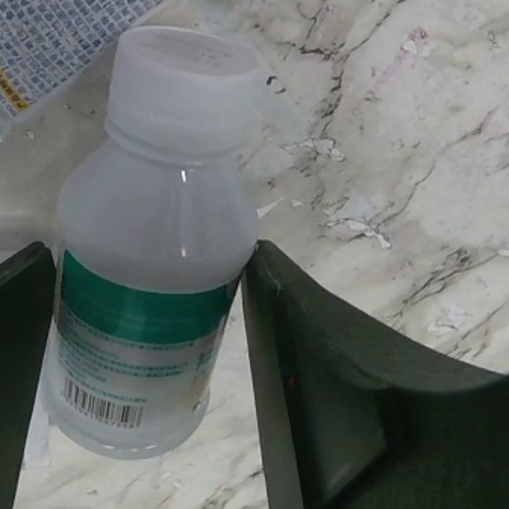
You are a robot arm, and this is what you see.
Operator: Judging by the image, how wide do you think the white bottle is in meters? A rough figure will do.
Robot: 0.04
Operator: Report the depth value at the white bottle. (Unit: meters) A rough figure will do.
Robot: 0.12
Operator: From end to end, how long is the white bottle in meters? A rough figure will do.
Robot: 0.10
